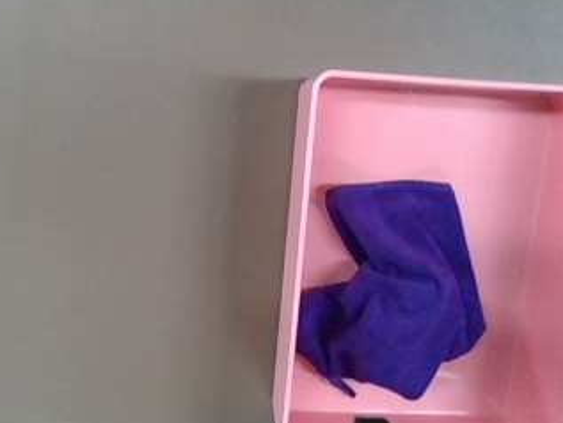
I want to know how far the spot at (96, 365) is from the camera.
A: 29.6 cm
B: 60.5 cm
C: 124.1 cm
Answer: B
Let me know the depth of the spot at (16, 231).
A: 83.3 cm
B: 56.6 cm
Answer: B
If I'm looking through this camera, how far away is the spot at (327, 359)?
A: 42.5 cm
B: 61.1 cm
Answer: B
